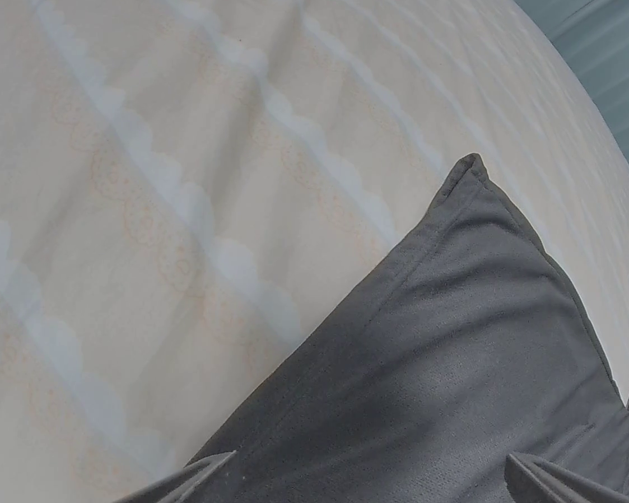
Which is the closer of the two, point column 447, row 301 or point column 163, row 224?
Closer: point column 163, row 224
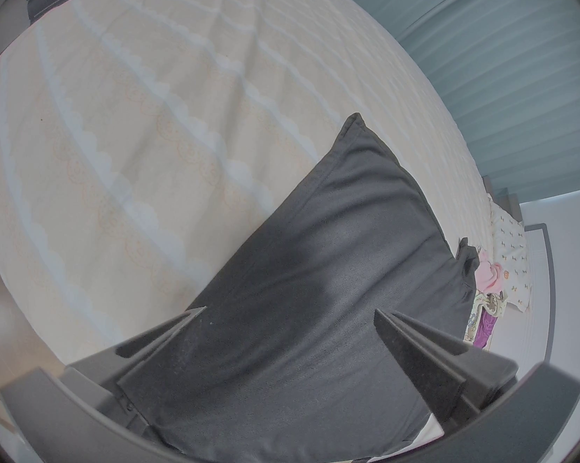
Which is the closer of the two, point column 452, row 225 or point column 332, row 87?
Closer: point column 332, row 87
